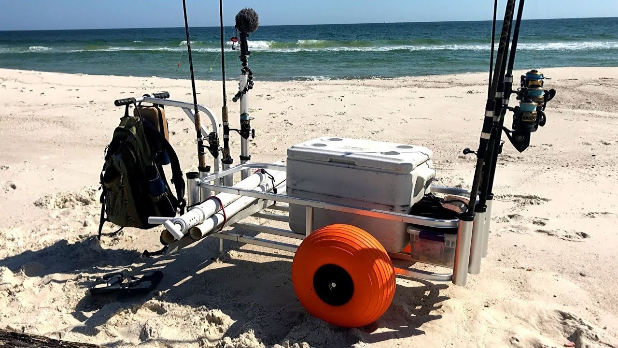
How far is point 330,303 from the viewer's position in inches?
127

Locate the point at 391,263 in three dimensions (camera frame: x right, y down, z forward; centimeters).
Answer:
(51, 55, 318)

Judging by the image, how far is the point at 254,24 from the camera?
4.47 meters

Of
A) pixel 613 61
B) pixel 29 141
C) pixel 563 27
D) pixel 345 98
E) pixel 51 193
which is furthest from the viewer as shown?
pixel 563 27

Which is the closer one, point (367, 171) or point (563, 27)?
point (367, 171)

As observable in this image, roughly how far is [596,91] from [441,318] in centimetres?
959

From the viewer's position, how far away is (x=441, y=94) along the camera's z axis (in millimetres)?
11172

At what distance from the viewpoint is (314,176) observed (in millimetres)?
3596

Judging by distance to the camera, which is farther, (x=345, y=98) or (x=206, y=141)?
(x=345, y=98)

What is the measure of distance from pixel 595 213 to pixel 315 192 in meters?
3.16

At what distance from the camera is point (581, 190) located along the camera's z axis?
572 cm

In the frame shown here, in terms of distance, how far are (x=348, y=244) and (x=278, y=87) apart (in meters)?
10.5

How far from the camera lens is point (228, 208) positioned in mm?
3863

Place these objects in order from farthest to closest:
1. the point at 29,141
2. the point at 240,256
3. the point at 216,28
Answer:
1. the point at 216,28
2. the point at 29,141
3. the point at 240,256

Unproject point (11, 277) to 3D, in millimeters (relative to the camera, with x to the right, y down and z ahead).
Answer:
(-2324, 806, 4023)

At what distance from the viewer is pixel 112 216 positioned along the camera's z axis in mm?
4164

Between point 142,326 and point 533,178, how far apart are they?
15.7 feet

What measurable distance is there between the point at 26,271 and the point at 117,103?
155cm

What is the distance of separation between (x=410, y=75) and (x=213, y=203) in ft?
50.1

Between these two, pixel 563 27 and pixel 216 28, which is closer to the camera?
pixel 563 27

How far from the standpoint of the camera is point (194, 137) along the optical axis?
26.6ft

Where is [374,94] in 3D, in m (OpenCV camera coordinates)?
(1.42, -1.72, 11.20)

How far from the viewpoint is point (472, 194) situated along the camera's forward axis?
3.04m
